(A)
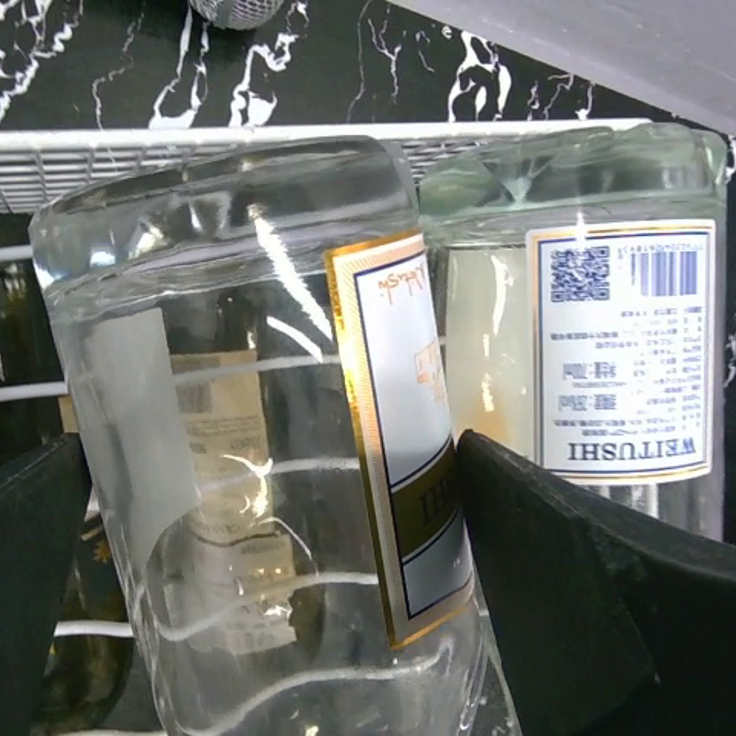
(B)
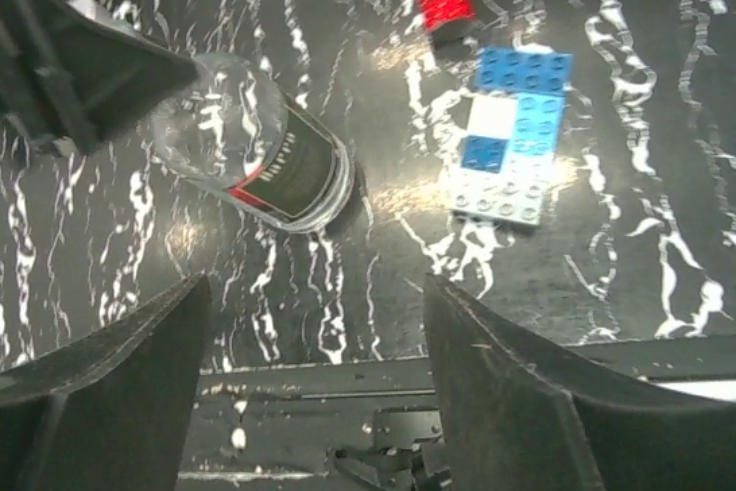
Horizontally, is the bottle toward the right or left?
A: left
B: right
A
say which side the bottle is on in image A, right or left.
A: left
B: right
A
